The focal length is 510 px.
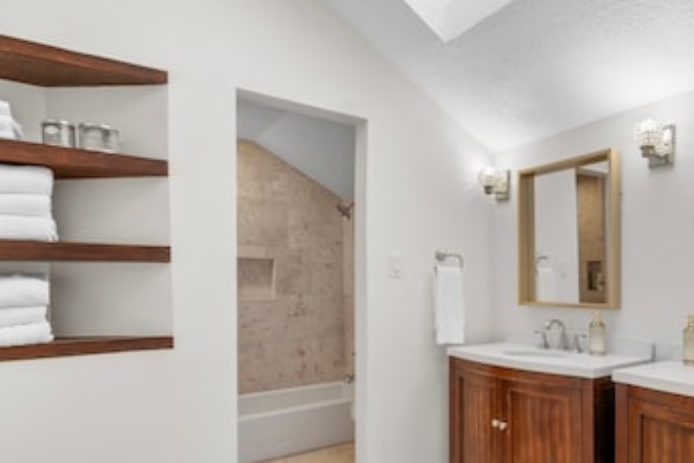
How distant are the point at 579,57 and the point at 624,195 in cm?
61

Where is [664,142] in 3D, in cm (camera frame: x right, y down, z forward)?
(129, -37, 188)

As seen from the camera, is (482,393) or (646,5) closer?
(646,5)

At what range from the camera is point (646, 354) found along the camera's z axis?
6.21 feet

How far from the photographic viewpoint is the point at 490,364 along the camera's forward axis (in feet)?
6.95

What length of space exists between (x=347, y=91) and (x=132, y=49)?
829 mm

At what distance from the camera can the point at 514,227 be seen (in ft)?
8.70

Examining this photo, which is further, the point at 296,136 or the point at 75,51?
the point at 296,136

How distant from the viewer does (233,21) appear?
2.29 m

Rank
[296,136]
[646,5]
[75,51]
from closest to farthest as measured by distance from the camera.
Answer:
[646,5]
[75,51]
[296,136]

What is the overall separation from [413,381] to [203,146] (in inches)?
55.8

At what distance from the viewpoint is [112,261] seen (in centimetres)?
202

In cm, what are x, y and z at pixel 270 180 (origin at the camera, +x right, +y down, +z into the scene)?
(-49, -34, 401)

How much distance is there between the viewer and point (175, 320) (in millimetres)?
2067

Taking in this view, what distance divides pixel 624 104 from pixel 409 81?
1.06 metres

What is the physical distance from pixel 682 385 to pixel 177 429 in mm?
1798

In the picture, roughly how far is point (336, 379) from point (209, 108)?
2496mm

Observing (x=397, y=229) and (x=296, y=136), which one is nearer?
(x=397, y=229)

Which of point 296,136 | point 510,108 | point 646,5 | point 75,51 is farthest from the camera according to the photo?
point 296,136

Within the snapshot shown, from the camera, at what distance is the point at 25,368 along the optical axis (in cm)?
185

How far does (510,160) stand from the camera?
9.03 feet

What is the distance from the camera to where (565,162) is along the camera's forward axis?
236cm

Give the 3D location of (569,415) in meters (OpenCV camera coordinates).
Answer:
(0.84, 0.70, 1.72)
